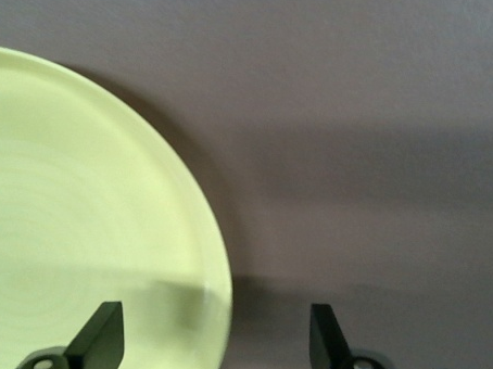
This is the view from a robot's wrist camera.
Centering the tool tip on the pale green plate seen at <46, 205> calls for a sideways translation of 7.2 cm left.
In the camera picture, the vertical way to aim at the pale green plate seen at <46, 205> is up.
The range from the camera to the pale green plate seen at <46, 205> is 17.1 cm.
